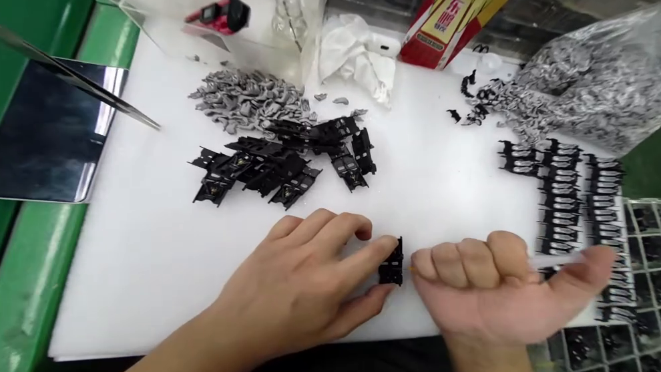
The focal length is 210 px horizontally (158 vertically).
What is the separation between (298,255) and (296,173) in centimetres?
9.6

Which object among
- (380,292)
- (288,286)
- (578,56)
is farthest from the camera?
(578,56)

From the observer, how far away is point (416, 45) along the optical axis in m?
0.239

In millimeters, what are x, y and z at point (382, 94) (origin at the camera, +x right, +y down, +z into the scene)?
(56, -128, 227)

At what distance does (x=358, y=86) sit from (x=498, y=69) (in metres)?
0.222

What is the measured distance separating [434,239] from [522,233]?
11.6 cm

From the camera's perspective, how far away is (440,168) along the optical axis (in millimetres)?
229

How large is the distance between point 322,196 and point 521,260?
169mm

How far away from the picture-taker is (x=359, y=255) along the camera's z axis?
149 millimetres

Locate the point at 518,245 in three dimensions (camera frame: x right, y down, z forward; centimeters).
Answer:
(13.1, 5.5, 13.2)

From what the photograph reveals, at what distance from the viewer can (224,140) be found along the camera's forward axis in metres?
0.206

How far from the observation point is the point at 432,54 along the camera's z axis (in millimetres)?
237

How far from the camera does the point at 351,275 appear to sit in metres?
0.137

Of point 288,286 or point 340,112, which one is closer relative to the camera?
point 288,286

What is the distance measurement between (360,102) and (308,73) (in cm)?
6.2

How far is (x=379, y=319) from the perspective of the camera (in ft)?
0.601

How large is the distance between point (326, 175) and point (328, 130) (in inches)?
2.20

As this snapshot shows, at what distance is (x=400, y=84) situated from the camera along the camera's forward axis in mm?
246

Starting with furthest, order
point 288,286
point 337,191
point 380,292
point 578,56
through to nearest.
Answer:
point 578,56, point 337,191, point 380,292, point 288,286

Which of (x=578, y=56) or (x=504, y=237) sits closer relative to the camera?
(x=504, y=237)

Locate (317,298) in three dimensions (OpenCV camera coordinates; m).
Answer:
(-0.008, 0.093, 0.129)

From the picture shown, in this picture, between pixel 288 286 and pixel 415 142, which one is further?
pixel 415 142

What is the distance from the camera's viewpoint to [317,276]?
0.441ft
